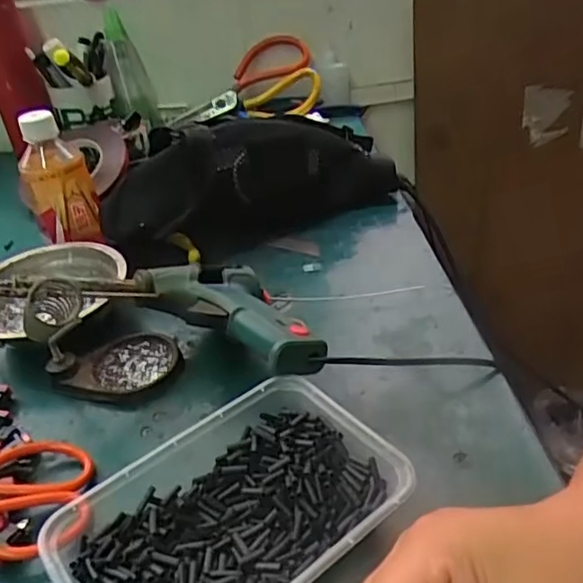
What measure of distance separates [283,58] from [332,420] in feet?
1.646

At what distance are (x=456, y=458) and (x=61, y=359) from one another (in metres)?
0.276

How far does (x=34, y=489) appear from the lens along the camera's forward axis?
13.63 inches

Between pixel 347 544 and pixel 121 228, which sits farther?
pixel 121 228

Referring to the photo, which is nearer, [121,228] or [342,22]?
[121,228]

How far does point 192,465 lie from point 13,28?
0.612 m

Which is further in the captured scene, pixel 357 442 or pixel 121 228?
pixel 121 228

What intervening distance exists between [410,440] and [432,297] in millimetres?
143

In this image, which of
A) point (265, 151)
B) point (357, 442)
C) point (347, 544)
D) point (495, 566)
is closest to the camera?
point (495, 566)

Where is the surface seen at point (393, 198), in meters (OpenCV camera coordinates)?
(0.103, -0.094, 0.602)

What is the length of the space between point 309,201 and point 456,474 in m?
0.305

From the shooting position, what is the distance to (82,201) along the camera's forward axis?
21.80 inches

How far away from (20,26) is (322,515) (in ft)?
2.246

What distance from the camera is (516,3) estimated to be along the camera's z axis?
752mm

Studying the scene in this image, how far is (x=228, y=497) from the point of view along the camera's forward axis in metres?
0.333

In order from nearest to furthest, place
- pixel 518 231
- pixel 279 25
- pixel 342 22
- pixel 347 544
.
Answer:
pixel 347 544 < pixel 342 22 < pixel 279 25 < pixel 518 231

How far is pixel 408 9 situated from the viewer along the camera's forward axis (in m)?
0.730

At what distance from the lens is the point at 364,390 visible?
399mm

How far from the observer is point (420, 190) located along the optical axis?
0.836 metres

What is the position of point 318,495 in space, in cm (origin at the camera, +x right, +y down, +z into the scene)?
(1.5, 10.8, 31.7)

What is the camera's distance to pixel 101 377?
432 millimetres

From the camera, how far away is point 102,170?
67.2 cm

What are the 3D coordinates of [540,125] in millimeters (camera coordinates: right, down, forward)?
(333, -222, 798)
